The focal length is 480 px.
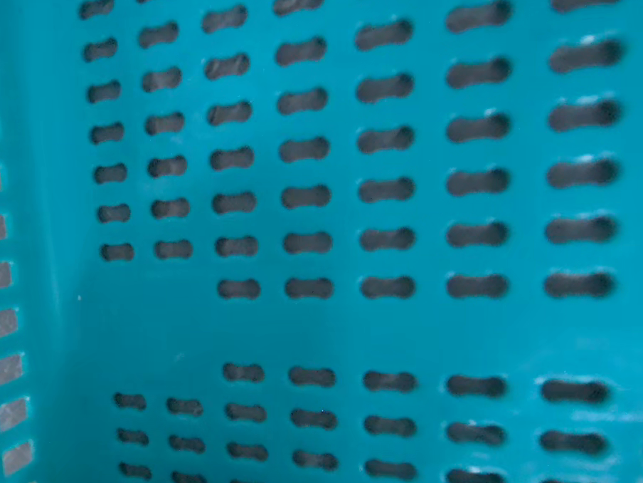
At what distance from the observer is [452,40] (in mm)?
99

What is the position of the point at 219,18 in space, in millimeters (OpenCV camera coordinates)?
(-22, -44, 102)

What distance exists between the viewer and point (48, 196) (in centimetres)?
10.6

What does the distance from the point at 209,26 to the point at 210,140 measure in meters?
0.022

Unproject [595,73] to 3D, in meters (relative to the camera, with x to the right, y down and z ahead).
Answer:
(0.041, -0.025, 0.098)

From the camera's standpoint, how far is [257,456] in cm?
11.0

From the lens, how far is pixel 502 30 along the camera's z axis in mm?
98

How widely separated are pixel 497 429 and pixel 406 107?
0.196 feet

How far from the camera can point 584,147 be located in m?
0.099

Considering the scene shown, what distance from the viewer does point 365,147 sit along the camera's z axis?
10.3 cm

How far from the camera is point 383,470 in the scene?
108 mm

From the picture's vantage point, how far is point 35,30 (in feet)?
0.339

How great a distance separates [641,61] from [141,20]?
88 millimetres

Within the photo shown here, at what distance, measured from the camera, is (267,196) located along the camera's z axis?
0.338ft

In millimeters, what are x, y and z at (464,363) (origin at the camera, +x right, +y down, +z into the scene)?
(25, 22, 103)

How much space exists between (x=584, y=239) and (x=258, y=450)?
0.073m

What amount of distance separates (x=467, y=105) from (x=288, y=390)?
6.1cm

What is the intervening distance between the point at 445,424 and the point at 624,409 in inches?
1.08
